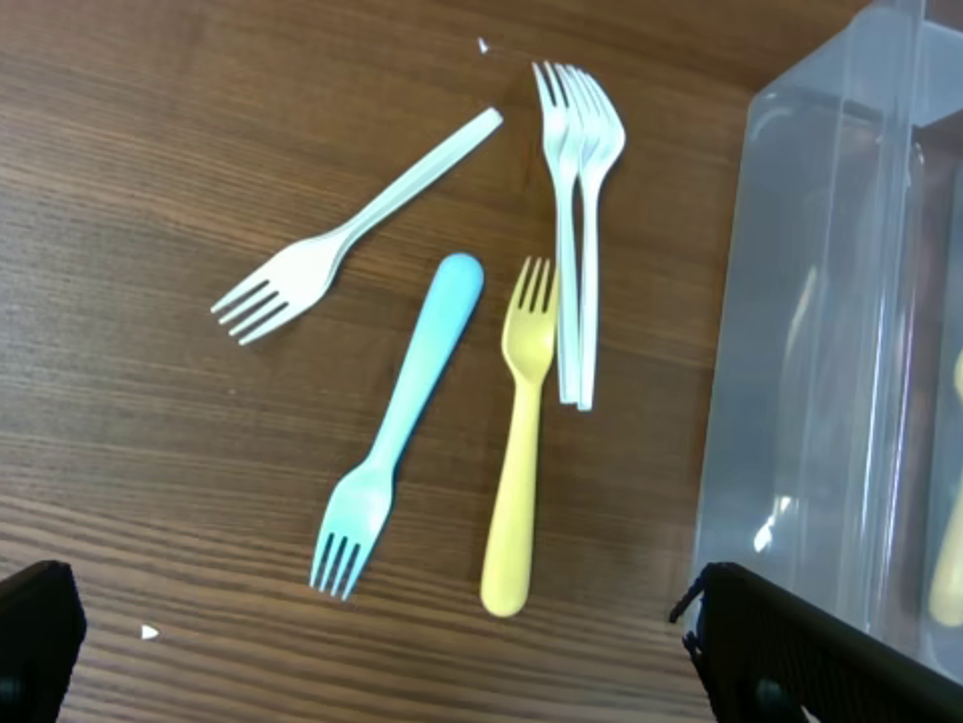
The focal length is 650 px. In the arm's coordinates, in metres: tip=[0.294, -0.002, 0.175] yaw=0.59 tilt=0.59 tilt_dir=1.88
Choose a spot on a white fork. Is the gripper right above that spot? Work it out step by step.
White fork: pixel (281, 290)
Where the gripper would land: (309, 487)
Offset right in the picture ≈ -0.015 m
Offset up in the picture ≈ 0.084 m
Picture right, in the arm's axes = (cos(yaw), sin(yaw)) = (cos(0.59), sin(0.59)) = (0.831, 0.556)
Picture up, in the arm's axes = (-sin(yaw), cos(yaw)) = (-0.556, 0.831)
Move = offset right × picture right + offset up × picture up = -0.015 × (0.831, 0.556) + 0.084 × (-0.556, 0.831) = (-0.059, 0.061) m
New position = tip + move = (0.294, -0.002) + (-0.059, 0.061) = (0.235, 0.059) m
Distance to move = √((-0.059)² + 0.061²) = 0.085 m
Lined up (within 0.02 m)? 0.085 ≥ 0.02, so no
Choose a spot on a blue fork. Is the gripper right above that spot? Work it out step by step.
Blue fork: pixel (362, 495)
Where the gripper would land: (309, 487)
Offset right in the picture ≈ 0.022 m
Offset up in the picture ≈ -0.003 m
Picture right, in the arm's axes = (cos(yaw), sin(yaw)) = (cos(0.59), sin(0.59)) = (0.831, 0.556)
Picture up, in the arm's axes = (-sin(yaw), cos(yaw)) = (-0.556, 0.831)
Move = offset right × picture right + offset up × picture up = 0.022 × (0.831, 0.556) + (-0.003) × (-0.556, 0.831) = (0.020, 0.010) m
New position = tip + move = (0.294, -0.002) + (0.020, 0.010) = (0.314, 0.008) m
Distance to move = √(0.020² + 0.010²) = 0.022 m
Lined up (within 0.02 m)? 0.022 ≥ 0.02, so no
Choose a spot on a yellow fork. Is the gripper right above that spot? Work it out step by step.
Yellow fork: pixel (532, 310)
Where the gripper would land: (309, 487)
Offset right in the picture ≈ 0.101 m
Offset up in the picture ≈ 0.081 m
Picture right, in the arm's axes = (cos(yaw), sin(yaw)) = (cos(0.59), sin(0.59)) = (0.831, 0.556)
Picture up, in the arm's axes = (-sin(yaw), cos(yaw)) = (-0.556, 0.831)
Move = offset right × picture right + offset up × picture up = 0.101 × (0.831, 0.556) + 0.081 × (-0.556, 0.831) = (0.039, 0.123) m
New position = tip + move = (0.294, -0.002) + (0.039, 0.123) = (0.333, 0.121) m
Distance to move = √(0.039² + 0.123²) = 0.129 m
Lined up (within 0.02 m)? 0.129 ≥ 0.02, so no
